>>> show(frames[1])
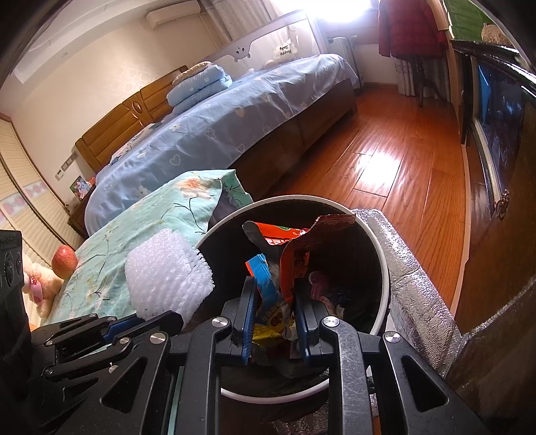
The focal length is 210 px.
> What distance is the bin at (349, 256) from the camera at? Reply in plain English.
Roughly 8.2 inches.
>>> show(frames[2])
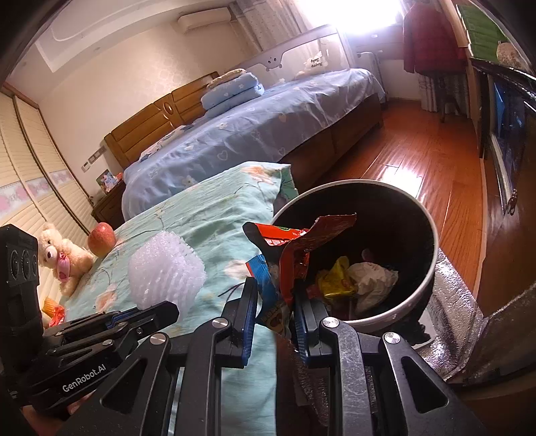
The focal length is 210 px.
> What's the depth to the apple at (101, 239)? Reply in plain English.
Its depth is about 15.6 inches.
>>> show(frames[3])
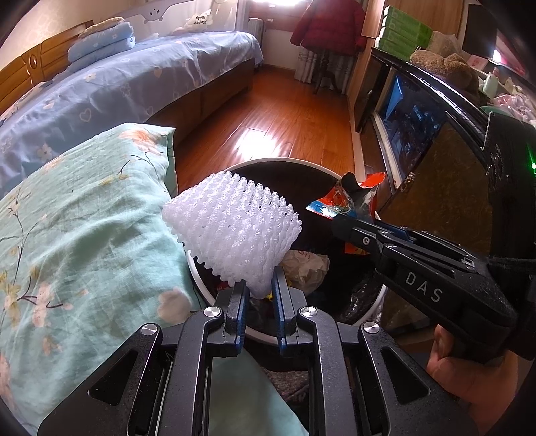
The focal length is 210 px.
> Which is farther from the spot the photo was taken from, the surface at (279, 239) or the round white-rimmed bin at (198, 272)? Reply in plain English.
The round white-rimmed bin at (198, 272), I'd say.
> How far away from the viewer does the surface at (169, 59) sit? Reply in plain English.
Roughly 21.1 inches from the viewpoint.
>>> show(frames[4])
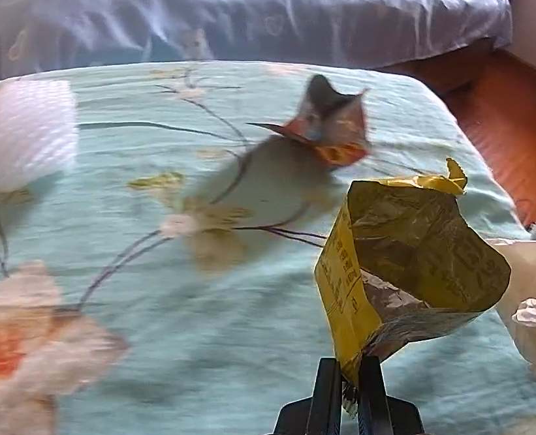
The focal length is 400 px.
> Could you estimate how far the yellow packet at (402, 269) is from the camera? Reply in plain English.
It's 3.8 inches away.
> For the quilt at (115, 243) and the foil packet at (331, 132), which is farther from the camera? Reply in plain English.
the foil packet
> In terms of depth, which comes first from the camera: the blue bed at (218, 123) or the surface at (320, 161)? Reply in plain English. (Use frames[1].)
Going with the blue bed at (218, 123).
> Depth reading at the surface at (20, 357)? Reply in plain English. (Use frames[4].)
That's 5.8 inches.
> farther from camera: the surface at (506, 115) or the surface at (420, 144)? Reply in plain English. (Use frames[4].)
The more distant is the surface at (506, 115).
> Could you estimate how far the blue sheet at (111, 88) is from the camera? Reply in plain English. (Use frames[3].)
It's 14.9 inches away.
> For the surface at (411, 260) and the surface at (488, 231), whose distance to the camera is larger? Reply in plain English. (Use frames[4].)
The surface at (488, 231).
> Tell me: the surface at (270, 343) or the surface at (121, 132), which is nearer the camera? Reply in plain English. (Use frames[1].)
Going with the surface at (270, 343).
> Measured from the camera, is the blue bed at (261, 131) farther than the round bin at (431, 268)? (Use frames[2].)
yep
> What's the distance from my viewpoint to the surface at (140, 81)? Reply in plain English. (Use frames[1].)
That's 66.8 inches.
